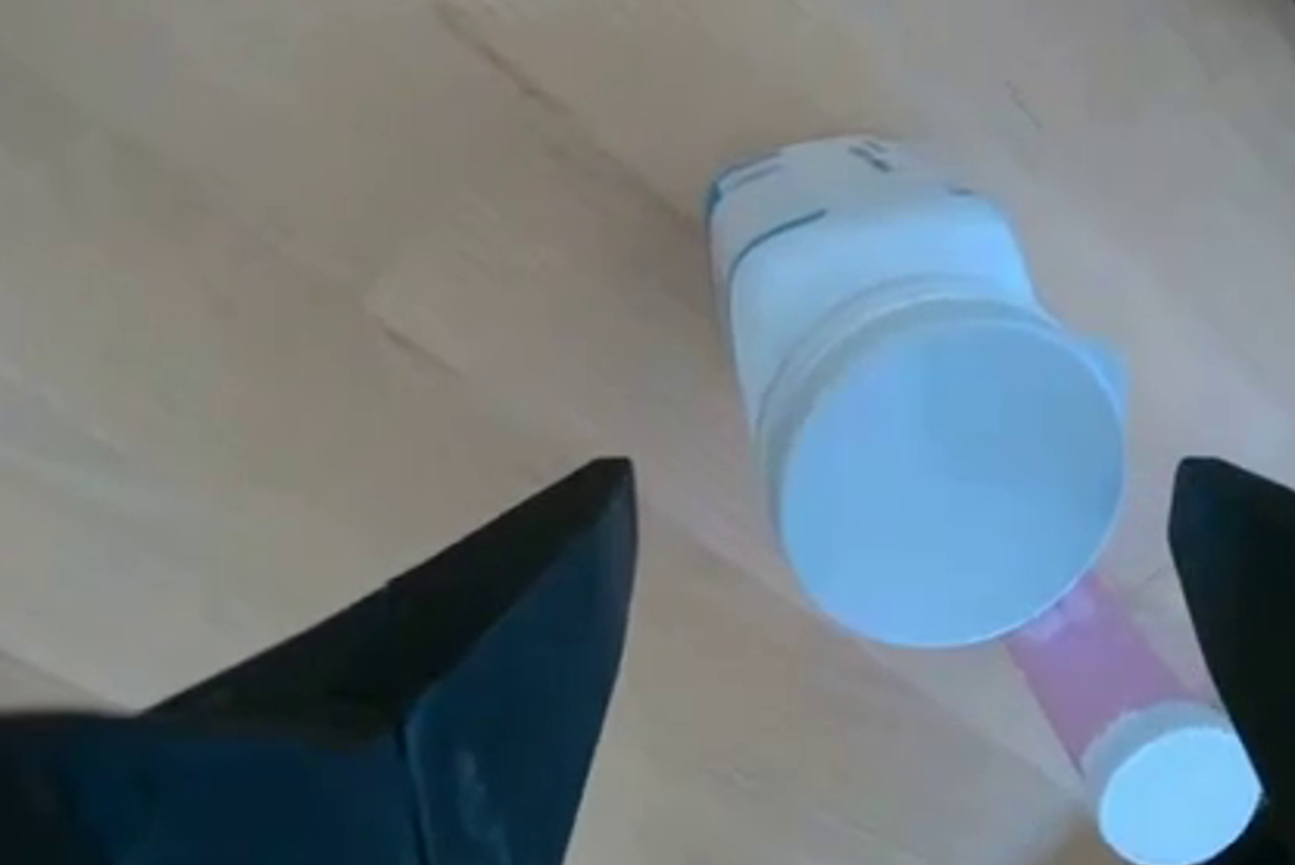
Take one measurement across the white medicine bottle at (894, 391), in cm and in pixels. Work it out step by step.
Actual size ≈ 3.8 cm
Endpoints: (750, 426), (1096, 344)
Size in the image = √((1096 − 750)² + (426 − 344)²) = 356 px
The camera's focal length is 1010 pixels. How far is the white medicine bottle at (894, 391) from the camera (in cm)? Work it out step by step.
Depth = focal length × actual size ÷ size in the image = 1010 × 3.8 ÷ 356 = 10.8 cm
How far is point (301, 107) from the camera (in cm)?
15.8
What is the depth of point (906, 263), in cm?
11.7
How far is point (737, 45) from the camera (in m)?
0.166
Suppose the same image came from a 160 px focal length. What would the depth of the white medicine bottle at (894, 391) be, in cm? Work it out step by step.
Depth = focal length × actual size ÷ size in the image = 160 × 3.8 ÷ 356 = 1.7 cm
